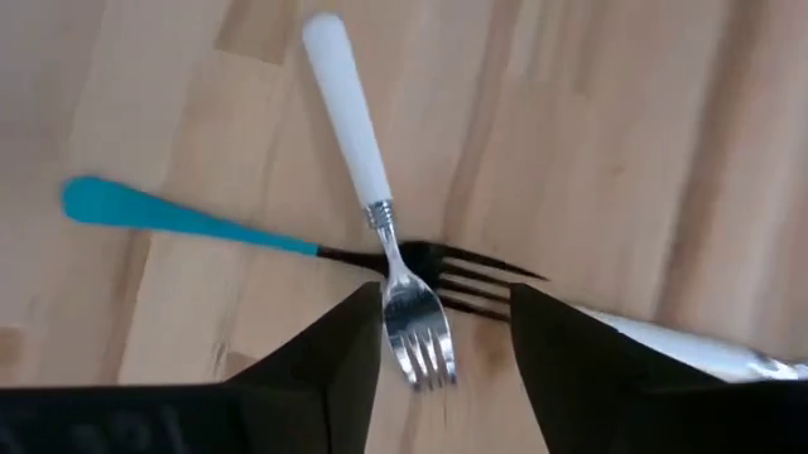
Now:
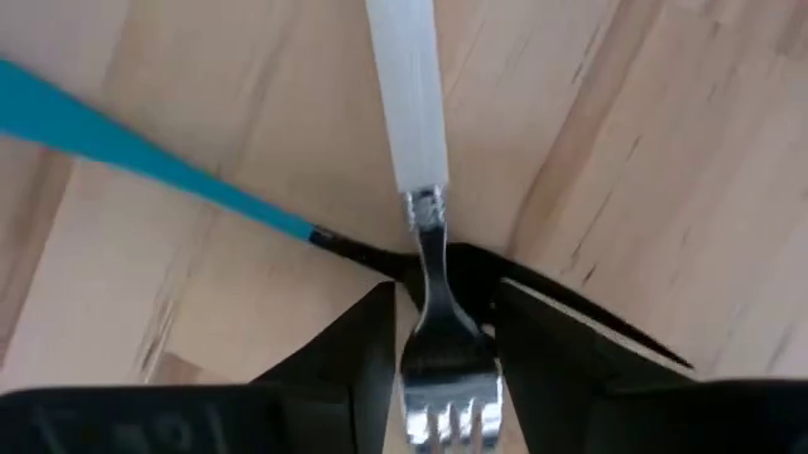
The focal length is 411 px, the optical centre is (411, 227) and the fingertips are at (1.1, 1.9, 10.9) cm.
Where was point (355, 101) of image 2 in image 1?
[329, 162]
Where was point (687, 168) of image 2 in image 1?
[540, 167]
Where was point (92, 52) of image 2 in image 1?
[158, 161]
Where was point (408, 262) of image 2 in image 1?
[381, 258]
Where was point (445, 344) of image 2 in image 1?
[406, 299]
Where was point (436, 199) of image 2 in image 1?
[384, 207]
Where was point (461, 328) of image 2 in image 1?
[416, 287]
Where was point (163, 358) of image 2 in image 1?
[229, 357]
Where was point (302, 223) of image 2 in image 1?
[309, 245]
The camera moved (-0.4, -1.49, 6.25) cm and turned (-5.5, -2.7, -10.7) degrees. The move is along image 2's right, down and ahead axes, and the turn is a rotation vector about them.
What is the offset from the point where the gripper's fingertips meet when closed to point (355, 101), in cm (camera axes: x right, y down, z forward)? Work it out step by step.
In image 1: (329, 162)
Lens distortion: small, but the parallax is too slight for a reliable depth
Estimated depth: about 11.1 cm
Right of the camera = (x - centre x) * depth / focal length = (355 - 411) * 11.1 / 411 = -1.5 cm
Down from the camera = (y - centre y) * depth / focal length = (101 - 227) * 11.1 / 411 = -3.4 cm
From the fingertips = (right, down, depth) - fingertips = (-1.5, -3.4, 11.1) - (1.1, 1.9, 10.9) = (-2.6, -5.3, 0.2) cm
Would closing now pinch that exact spot? no
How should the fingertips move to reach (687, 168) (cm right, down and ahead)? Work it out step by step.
In image 1: (540, 167)
Lens distortion: small
Corrected for the turn = (540, 167) rotated by (5.5, 2.7, 10.7) degrees = (577, 153)
Disparity in x = 577 - 687 = -110 px
Pixels from centre = 577 - 411 = 166 px
Depth = (focal length * move right - pixels from centre * move ahead) / disparity = (411 * (-0.4) - 166 * 6.25) / (-110) = (-164.4 - 1037.5) / (-110) = -1201.9 / (-110) = 10.9 cm
Right of the camera = (x - centre x) * depth / focal length = (687 - 411) * 10.9 / 411 = 7.3 cm
Down from the camera = (y - centre y) * depth / focal length = (168 - 227) * 10.9 / 411 = -1.6 cm
From the fingertips = (right, down, depth) - fingertips = (7.3, -1.6, 10.9) - (1.1, 1.9, 10.9) = (6.2, -3.5, 0.0) cm
Would closing now pinch that exact spot? no
